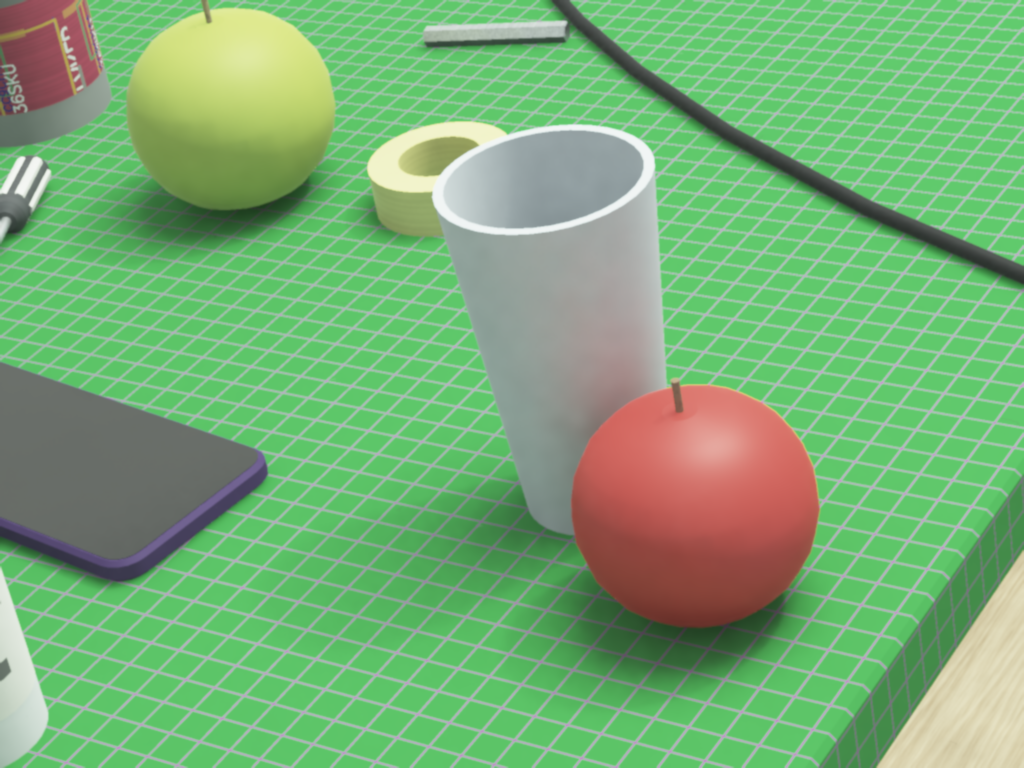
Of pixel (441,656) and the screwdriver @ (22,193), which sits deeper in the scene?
The screwdriver @ (22,193).
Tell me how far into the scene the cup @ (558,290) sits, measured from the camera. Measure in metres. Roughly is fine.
0.76 metres.
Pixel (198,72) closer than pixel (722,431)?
Nope.
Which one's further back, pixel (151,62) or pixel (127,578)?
Pixel (151,62).
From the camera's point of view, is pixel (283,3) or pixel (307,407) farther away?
Pixel (283,3).
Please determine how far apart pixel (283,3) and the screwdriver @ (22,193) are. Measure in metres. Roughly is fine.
0.20 metres.
